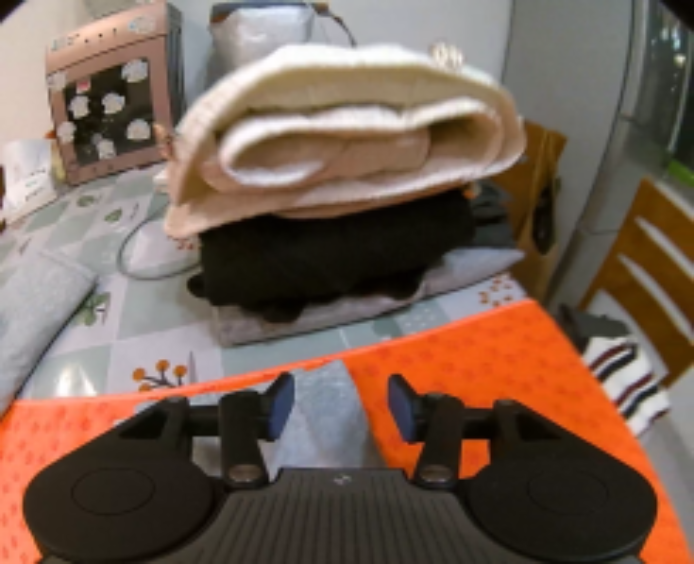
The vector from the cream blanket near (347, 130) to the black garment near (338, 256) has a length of 85 millimeters.
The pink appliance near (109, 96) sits 400 millimeters from the camera.
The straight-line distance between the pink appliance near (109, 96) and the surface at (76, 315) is 467 millimeters.
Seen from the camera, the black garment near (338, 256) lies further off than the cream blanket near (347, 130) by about 64 millimeters.
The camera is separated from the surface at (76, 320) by 244 millimeters.
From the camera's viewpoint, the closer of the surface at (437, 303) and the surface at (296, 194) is the surface at (296, 194).
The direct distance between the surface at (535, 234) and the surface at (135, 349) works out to 747 millimeters.
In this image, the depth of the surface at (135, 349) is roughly 230 millimeters.
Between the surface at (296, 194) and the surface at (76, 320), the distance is 262 millimeters.
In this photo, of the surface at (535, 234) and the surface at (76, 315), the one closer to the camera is the surface at (76, 315).
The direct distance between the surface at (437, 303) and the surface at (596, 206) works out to 839 millimeters.
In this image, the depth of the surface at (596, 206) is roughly 712 millimeters.
